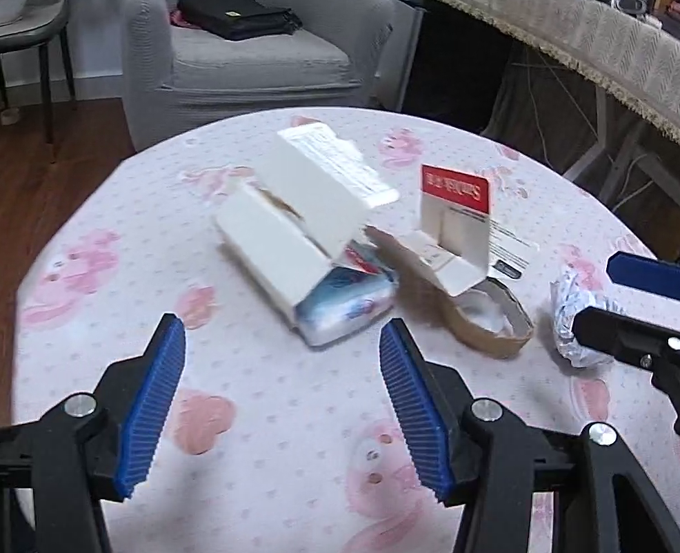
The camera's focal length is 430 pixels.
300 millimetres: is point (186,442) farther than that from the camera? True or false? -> False.
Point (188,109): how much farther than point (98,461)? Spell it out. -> Eight hundred fifty-six millimetres.
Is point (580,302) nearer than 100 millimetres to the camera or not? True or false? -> False.
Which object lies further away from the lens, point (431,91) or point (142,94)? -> Point (431,91).
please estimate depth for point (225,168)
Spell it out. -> Two hundred ninety-six millimetres.
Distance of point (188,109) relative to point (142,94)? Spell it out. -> One hundred twenty-two millimetres.
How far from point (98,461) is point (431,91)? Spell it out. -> One thousand six hundred seventy-nine millimetres.
